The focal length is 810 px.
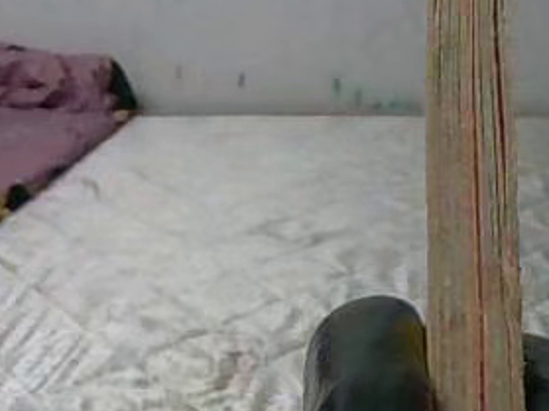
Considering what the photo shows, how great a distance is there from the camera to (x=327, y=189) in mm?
1249

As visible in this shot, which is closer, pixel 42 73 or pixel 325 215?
pixel 325 215

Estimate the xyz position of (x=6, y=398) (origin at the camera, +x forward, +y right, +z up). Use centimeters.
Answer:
(80.9, -25.8, -19.0)

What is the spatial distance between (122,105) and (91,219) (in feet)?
1.564

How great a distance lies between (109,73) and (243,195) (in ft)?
1.557

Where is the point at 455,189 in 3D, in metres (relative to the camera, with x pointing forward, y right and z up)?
(0.084, 0.019, 0.002)

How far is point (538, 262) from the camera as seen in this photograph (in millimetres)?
976

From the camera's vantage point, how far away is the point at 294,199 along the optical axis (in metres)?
1.216

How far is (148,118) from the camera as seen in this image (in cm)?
164.7

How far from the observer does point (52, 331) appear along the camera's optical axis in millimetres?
918

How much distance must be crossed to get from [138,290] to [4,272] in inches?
7.43

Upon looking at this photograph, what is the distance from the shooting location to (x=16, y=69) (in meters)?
1.618

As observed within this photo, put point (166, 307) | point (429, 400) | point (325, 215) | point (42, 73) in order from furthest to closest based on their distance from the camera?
point (42, 73), point (325, 215), point (166, 307), point (429, 400)

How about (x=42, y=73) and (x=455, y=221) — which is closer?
(x=455, y=221)

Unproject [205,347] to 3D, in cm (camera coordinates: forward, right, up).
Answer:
(86.1, -7.3, -15.2)

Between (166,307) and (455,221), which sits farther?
(166,307)

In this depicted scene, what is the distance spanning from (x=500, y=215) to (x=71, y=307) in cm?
93.6

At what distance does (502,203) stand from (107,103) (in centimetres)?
155.2

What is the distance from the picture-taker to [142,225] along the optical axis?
1.171 meters

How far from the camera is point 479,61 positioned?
86 millimetres

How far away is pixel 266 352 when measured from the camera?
0.837m

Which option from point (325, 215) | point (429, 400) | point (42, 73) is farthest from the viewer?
point (42, 73)
